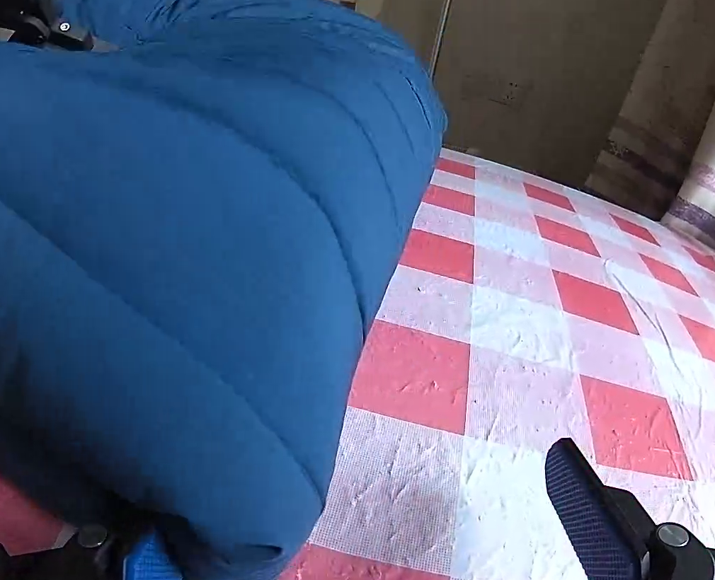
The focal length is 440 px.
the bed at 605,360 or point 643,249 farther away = point 643,249
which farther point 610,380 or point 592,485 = point 610,380
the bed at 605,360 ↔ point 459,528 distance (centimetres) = 14
